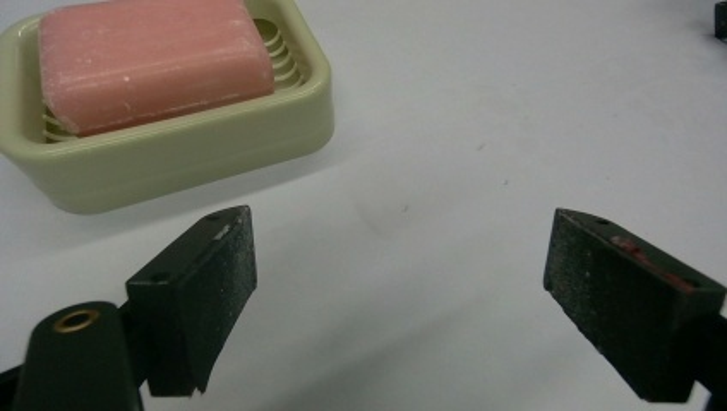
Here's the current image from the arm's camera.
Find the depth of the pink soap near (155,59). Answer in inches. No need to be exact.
About 5 inches.
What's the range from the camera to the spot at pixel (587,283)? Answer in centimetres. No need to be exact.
About 8 centimetres.
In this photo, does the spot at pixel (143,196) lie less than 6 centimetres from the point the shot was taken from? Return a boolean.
False
